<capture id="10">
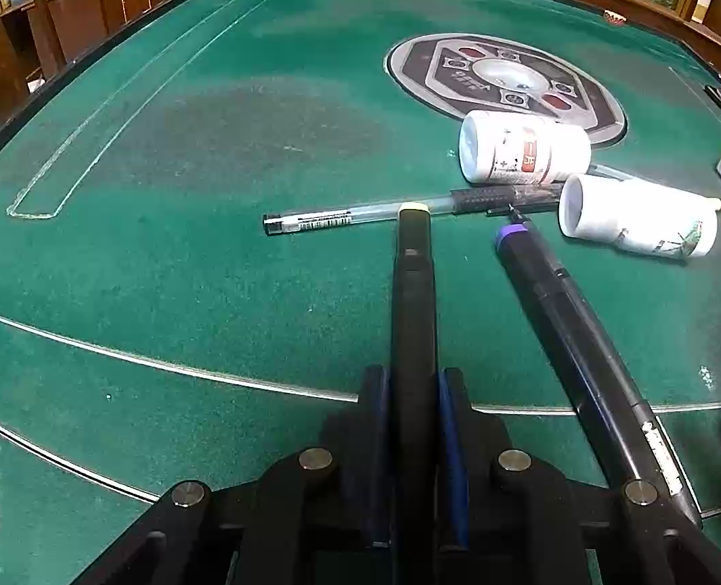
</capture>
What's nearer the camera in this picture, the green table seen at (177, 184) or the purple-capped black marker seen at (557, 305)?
It looks like the purple-capped black marker is nearer.

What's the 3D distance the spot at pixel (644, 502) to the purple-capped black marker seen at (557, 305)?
Somewhere around 8.7 centimeters.

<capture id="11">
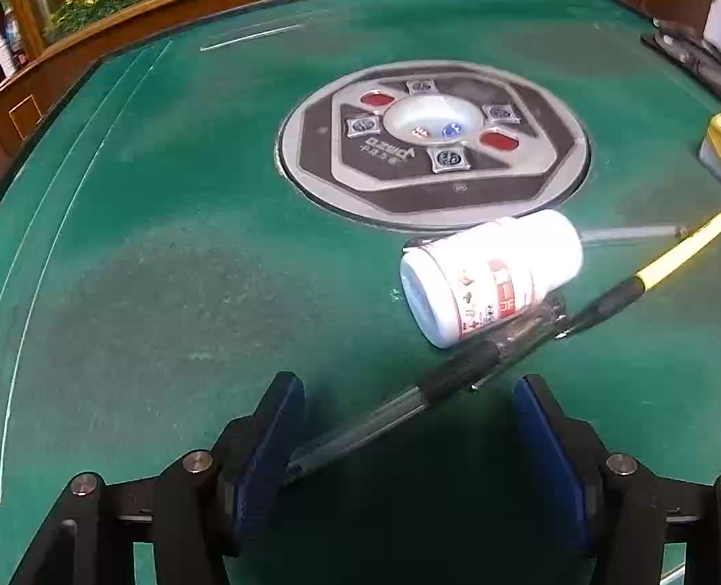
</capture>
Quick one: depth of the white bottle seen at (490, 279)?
The depth is 12.6 centimeters.

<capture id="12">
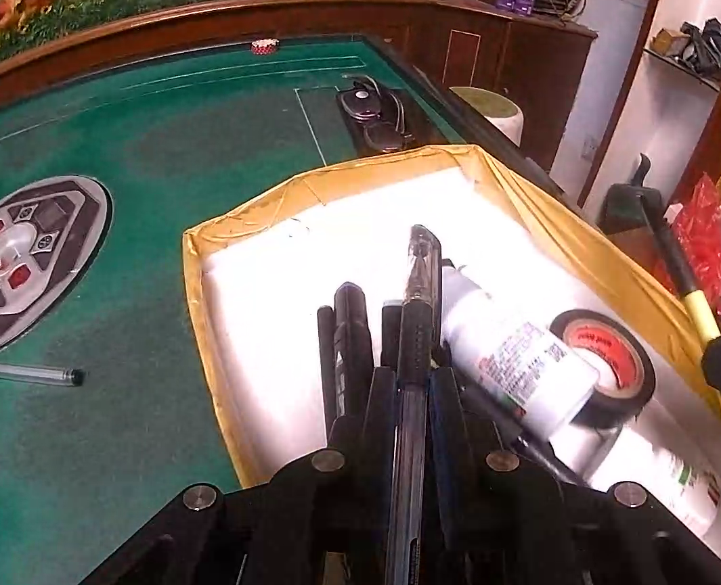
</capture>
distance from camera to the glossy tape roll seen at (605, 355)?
I'd say 17.4 centimeters.

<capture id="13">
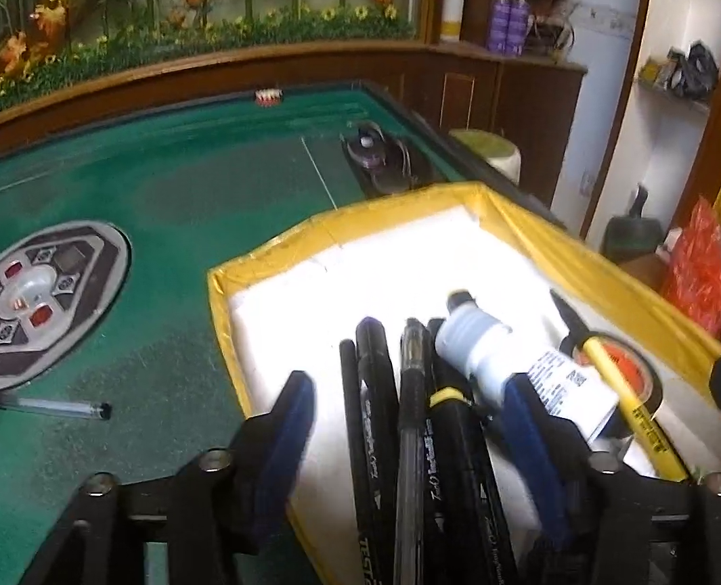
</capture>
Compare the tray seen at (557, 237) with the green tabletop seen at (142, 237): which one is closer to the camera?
The tray, I think.

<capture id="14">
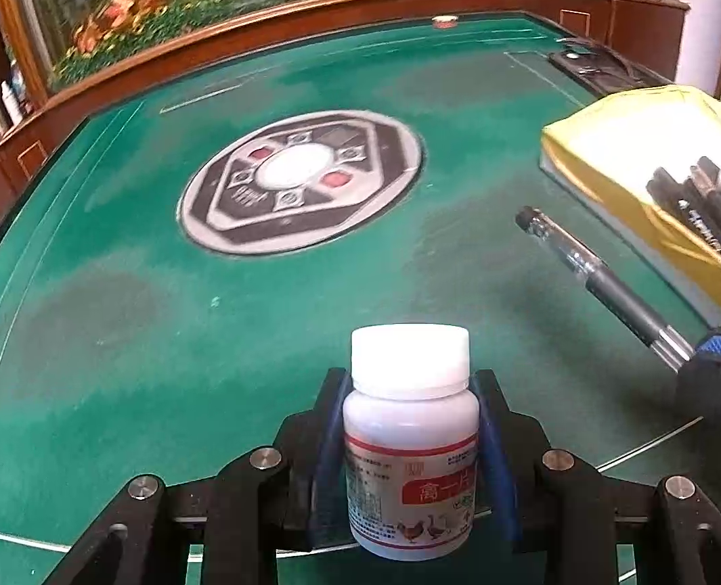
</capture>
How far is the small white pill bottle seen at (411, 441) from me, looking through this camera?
Somewhere near 8.9 centimeters.

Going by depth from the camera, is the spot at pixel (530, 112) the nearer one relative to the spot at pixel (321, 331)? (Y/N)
N

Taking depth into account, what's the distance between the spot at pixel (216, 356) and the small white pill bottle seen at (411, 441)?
About 14.1 centimeters, straight-line.

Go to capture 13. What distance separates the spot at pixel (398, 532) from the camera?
Approximately 11.7 centimeters.

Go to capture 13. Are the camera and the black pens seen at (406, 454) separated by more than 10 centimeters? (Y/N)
Y

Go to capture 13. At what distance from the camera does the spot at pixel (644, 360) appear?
Depth: 17.8 centimeters.

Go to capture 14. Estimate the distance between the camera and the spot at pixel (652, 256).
Its depth is about 18.2 centimeters.

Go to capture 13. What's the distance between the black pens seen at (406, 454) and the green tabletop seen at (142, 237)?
Around 26.7 centimeters.

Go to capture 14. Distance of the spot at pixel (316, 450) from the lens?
8.5 centimeters or so.

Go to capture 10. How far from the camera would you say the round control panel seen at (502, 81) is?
About 26.7 centimeters.

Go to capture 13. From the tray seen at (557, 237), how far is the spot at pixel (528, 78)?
Somewhere around 128.8 centimeters.

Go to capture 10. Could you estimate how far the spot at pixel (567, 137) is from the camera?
Around 17.0 centimeters.

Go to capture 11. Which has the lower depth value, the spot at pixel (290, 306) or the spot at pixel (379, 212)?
the spot at pixel (290, 306)

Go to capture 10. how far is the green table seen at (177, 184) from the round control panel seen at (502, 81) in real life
~23.5 centimeters

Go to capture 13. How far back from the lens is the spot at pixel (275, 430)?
Somewhere near 9.3 centimeters.

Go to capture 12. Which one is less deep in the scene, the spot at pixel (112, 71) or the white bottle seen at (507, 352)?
The white bottle seen at (507, 352), by the look of it.

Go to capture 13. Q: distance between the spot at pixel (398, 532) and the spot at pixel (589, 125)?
Close to 161.9 centimeters.

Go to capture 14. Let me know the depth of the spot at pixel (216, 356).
About 20.1 centimeters from the camera.

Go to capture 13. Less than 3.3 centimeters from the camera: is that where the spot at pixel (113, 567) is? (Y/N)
N

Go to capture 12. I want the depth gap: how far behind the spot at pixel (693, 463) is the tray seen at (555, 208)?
Roughly 6.9 centimeters farther from the camera.

